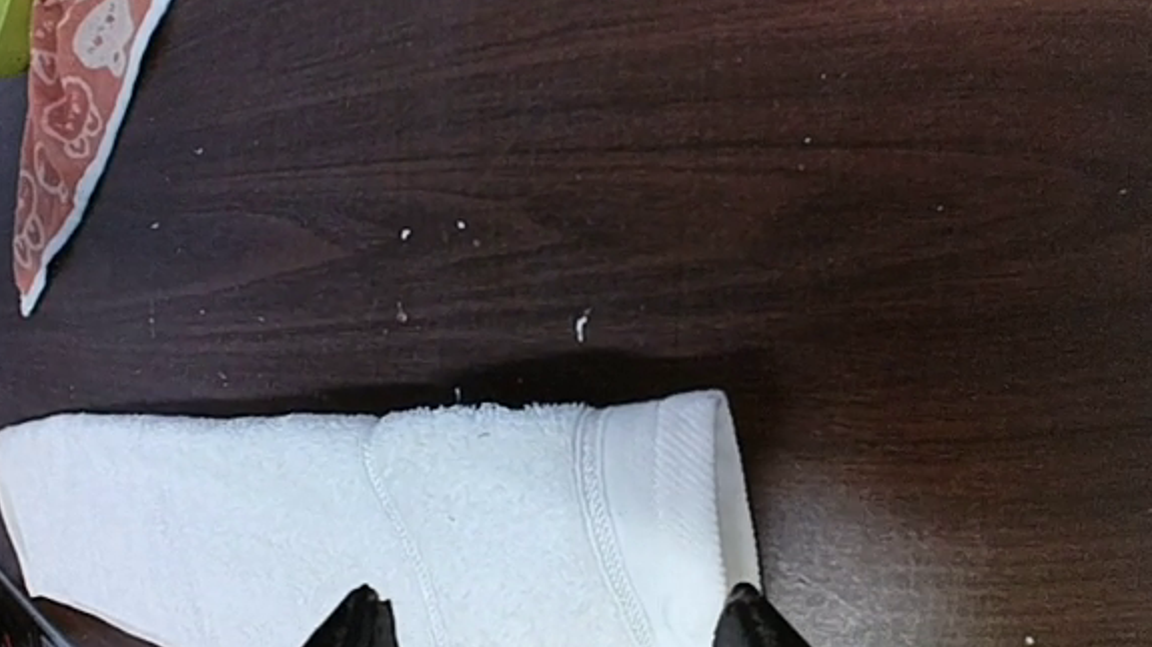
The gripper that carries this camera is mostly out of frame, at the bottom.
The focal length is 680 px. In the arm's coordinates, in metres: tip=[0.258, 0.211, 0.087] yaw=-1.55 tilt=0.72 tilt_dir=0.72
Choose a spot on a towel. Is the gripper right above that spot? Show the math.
Towel: pixel (555, 551)
Going straight down, the gripper lands at: (672, 530)
Error right in the picture ≈ -0.034 m
Error up in the picture ≈ -0.011 m
Picture right, in the arm's axes = (cos(yaw), sin(yaw)) = (cos(-1.55), sin(-1.55)) = (0.021, -1.000)
Picture up, in the arm's axes = (-sin(yaw), cos(yaw)) = (1.000, 0.021)
Move = error right × picture right + error up × picture up = -0.034 × (0.021, -1.000) + (-0.011) × (1.000, 0.021) = (-0.012, 0.034) m
Target = tip + move = (0.258, 0.211) + (-0.012, 0.034) = (0.246, 0.245) m
Distance to move = √((-0.012)² + 0.034²) = 0.036 m
Lined up (within 0.02 m)? 0.036 ≥ 0.02, so no
